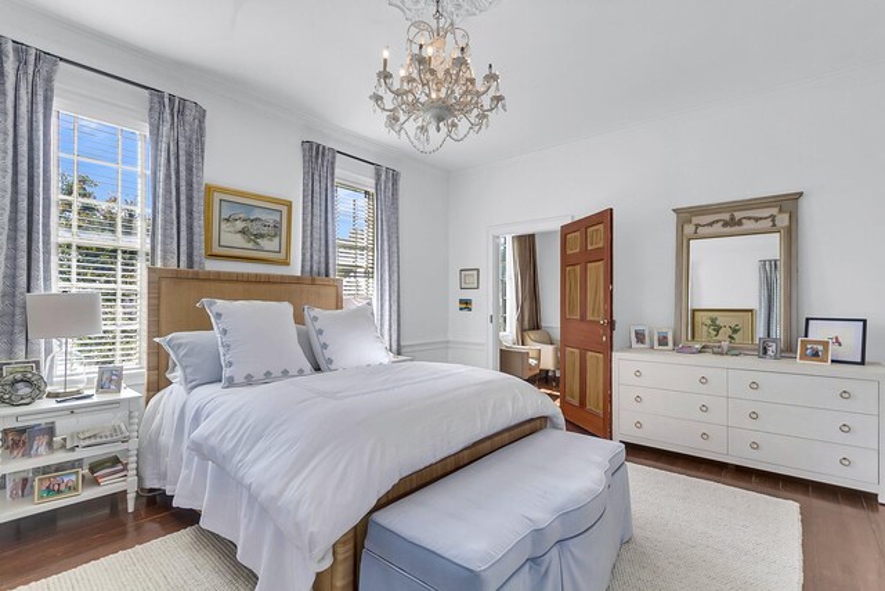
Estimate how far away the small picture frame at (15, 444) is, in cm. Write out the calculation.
Edges: (14, 427), (14, 458)
Physical span ≈ 16.4 cm
Span in pixels = 458 - 427 = 31 px
Focal length ≈ 420 px
Depth = focal length · physical span / span in pixels = 420 · 16.4 / 31 = 222.2 cm
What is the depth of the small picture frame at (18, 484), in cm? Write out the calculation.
Edges: (18, 472), (18, 499)
Physical span ≈ 14.3 cm
Span in pixels = 499 - 472 = 27 px
Depth = focal length · physical span / span in pixels = 420 · 14.3 / 27 = 222.4 cm
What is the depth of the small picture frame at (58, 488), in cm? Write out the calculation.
Edges: (33, 490), (82, 481)
Physical span ≈ 26.6 cm
Span in pixels = √((82 - 33)² + (490 - 481)²) = 50 px
Depth = focal length · physical span / span in pixels = 420 · 26.6 / 50 = 223.4 cm
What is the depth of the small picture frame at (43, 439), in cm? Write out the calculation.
Edges: (41, 423), (41, 455)
Physical span ≈ 17.2 cm
Span in pixels = 455 - 423 = 32 px
Depth = focal length · physical span / span in pixels = 420 · 17.2 / 32 = 225.8 cm
